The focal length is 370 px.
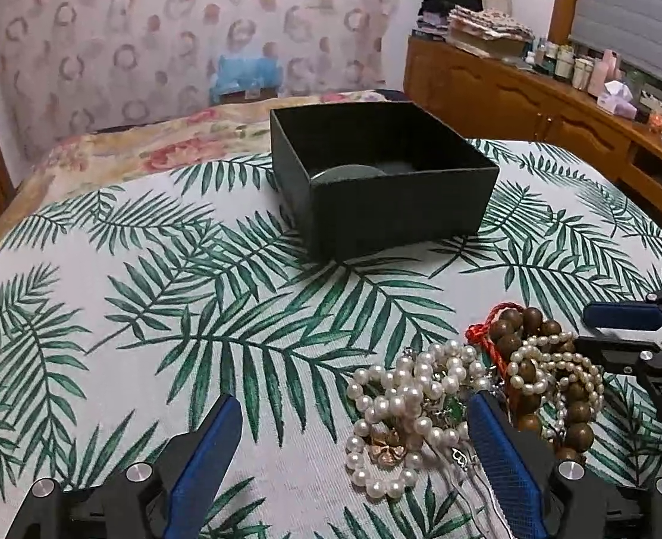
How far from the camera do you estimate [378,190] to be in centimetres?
20.0

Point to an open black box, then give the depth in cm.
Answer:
(398,207), 21.4 cm

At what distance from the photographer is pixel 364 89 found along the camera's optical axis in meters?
2.022

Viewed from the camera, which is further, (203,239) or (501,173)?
(501,173)

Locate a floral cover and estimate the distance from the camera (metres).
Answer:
(148,153), 1.031 metres

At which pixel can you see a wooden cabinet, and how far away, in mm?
(565, 118), 1109 mm

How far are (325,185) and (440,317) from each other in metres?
0.096

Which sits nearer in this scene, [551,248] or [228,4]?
[551,248]

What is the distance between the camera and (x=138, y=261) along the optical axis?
22.4 cm

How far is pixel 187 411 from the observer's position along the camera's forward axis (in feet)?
0.500

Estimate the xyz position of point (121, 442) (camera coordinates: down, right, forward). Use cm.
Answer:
(7.7, -10.0, 13.7)

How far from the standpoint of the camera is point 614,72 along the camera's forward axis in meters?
0.985

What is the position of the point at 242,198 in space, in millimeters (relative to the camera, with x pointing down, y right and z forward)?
(-57, -70, 279)

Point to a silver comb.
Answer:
(482,487)

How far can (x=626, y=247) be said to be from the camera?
26.3 cm

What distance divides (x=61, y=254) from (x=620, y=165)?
142.7 centimetres

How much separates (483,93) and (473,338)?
1.716 m

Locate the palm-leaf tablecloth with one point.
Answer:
(238, 326)

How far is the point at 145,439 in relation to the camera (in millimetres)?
140

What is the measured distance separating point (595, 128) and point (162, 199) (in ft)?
4.493

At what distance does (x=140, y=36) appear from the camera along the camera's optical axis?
1.423 m

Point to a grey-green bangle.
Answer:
[351, 173]

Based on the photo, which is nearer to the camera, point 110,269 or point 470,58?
point 110,269
